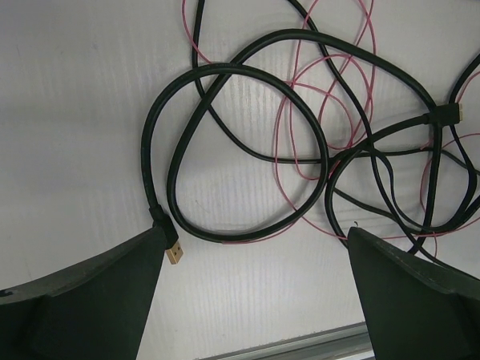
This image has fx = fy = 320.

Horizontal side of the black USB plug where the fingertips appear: right
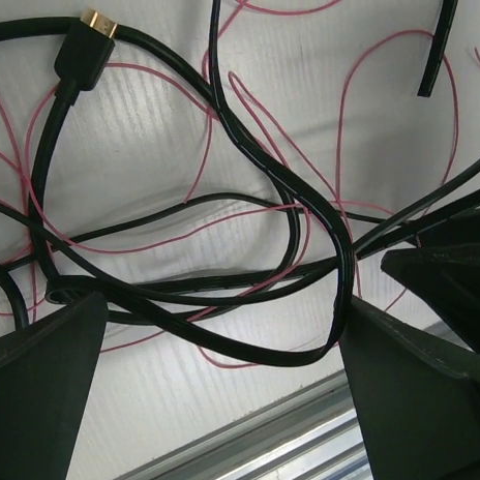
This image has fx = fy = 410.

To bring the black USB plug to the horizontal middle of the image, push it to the right.
